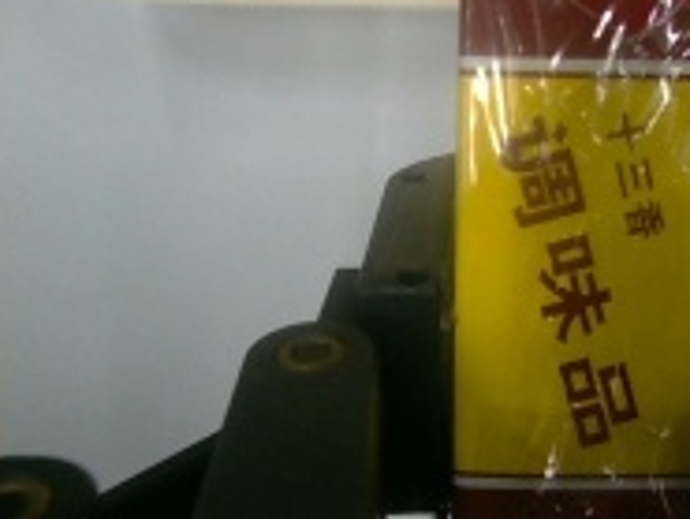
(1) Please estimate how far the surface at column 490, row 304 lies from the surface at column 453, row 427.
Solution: approx. 0.013 m
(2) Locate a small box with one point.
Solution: column 598, row 248
